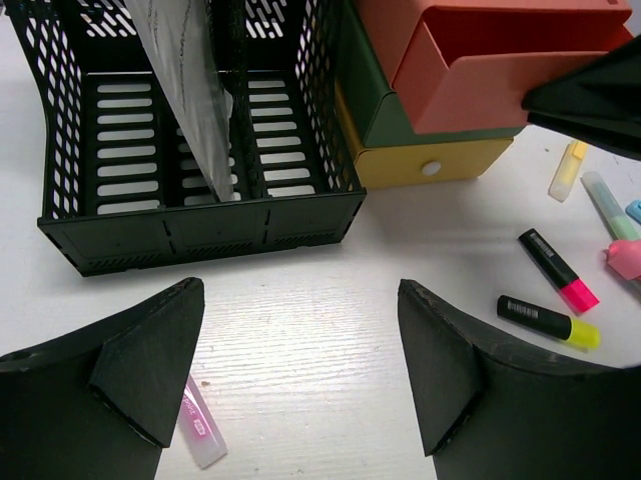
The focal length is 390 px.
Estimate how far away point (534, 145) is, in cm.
54.3
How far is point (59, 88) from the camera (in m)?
0.354
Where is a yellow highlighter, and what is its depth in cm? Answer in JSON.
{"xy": [566, 174], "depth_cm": 51.3}
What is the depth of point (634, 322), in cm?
43.7
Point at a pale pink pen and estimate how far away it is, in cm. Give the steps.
Position in the image: (203, 437)
Edges: (181, 429), (210, 415)
Apparent size = √((210 - 181)² + (429 - 415)²) = 32 px
Actual size ≈ 2.4 cm
Depth = focal length · actual size / apparent size = 390 · 2.4 / 32 = 29.2 cm
